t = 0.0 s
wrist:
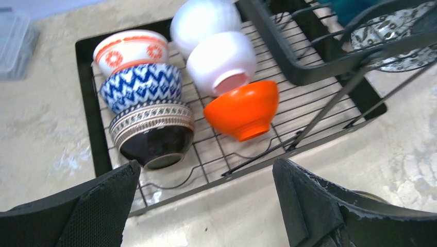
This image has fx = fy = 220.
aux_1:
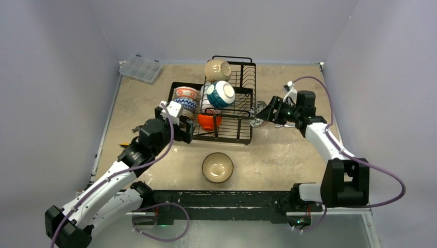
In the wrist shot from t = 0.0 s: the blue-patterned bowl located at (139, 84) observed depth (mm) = 270
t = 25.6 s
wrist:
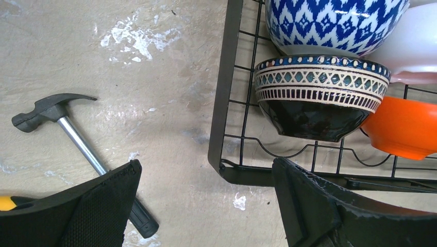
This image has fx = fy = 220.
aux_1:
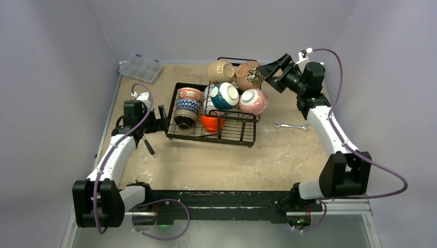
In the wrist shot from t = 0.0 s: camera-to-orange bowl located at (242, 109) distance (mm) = 270
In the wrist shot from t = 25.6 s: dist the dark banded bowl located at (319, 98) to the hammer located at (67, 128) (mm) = 216
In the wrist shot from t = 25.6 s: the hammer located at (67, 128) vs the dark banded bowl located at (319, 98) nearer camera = dark banded bowl
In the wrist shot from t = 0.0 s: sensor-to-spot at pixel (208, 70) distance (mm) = 305
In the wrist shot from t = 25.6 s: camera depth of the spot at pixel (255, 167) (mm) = 231
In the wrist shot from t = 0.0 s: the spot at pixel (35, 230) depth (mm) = 64
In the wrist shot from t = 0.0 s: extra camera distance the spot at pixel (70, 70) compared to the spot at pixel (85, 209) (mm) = 329
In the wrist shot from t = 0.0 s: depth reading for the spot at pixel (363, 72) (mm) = 146
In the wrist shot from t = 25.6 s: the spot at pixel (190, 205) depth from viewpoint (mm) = 246
